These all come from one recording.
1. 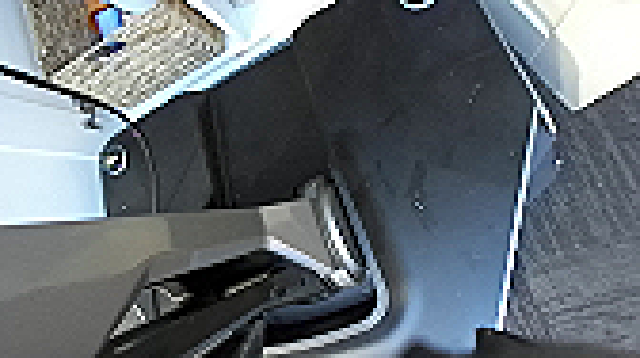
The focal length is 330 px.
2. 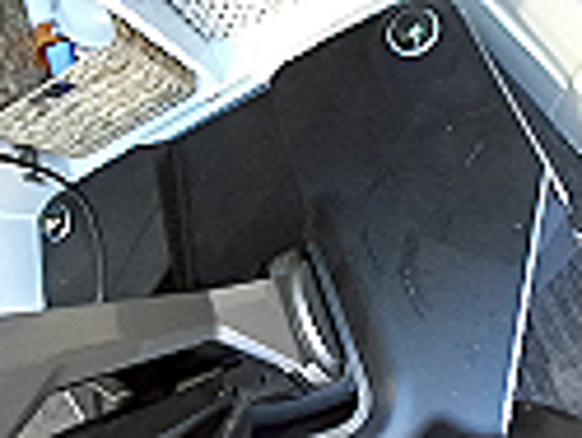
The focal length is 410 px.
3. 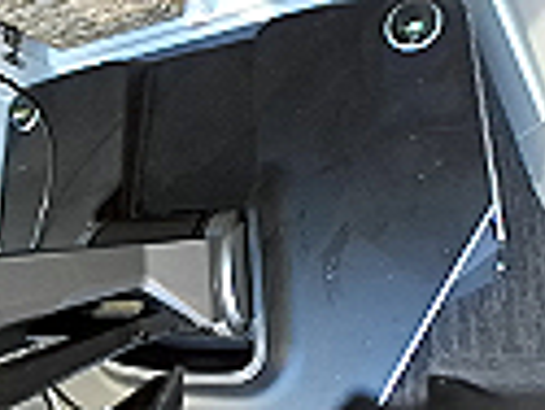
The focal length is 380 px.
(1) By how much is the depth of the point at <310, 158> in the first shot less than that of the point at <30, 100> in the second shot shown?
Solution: 17.1cm.
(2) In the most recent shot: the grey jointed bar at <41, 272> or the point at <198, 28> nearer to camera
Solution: The grey jointed bar at <41, 272>.
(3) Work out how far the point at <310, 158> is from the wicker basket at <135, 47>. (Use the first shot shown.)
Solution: 41.9cm.
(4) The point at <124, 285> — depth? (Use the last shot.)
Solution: 24.4cm.
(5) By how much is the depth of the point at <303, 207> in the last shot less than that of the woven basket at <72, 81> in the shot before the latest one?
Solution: 21.5cm.
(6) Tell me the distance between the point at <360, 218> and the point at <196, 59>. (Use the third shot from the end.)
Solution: 54.8cm.
